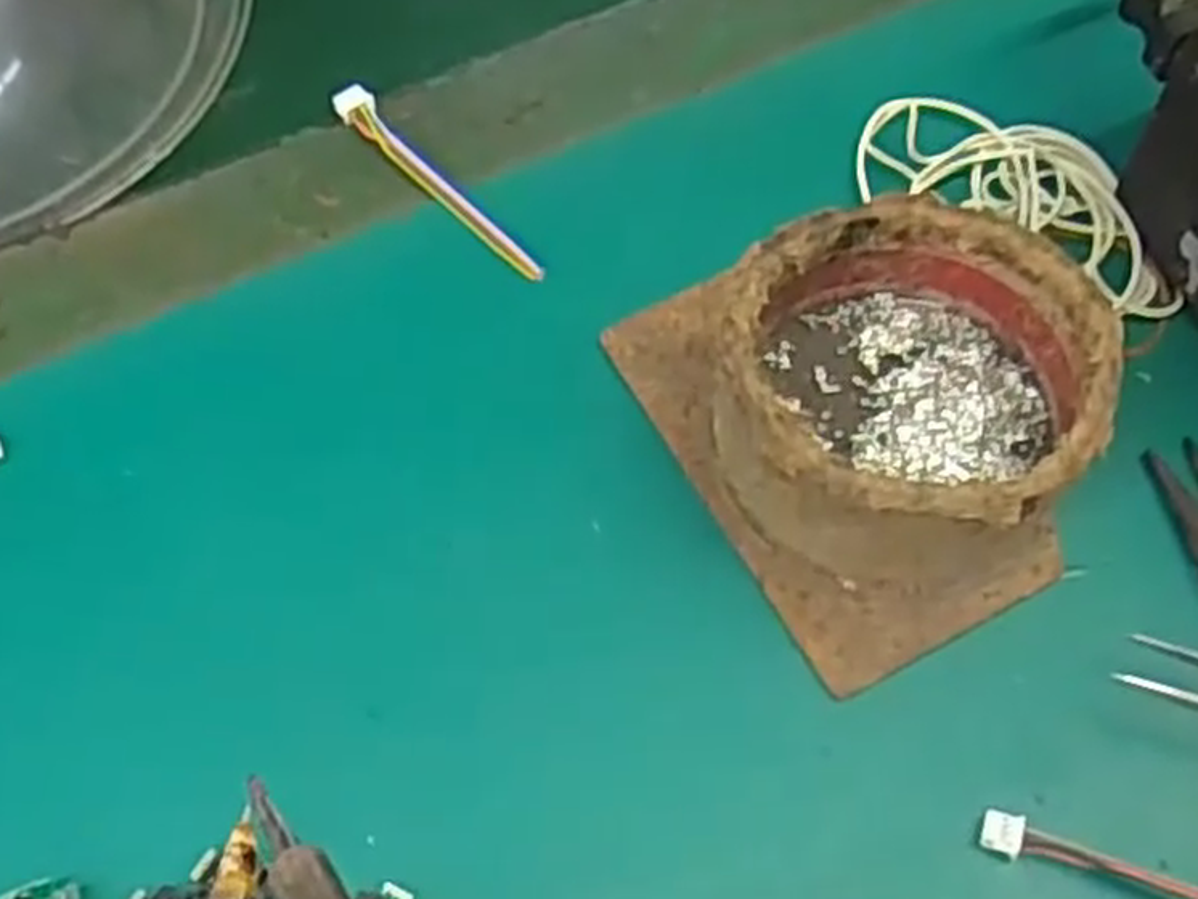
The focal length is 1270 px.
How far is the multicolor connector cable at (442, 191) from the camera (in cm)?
34.8
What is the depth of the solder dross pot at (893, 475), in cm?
29.1
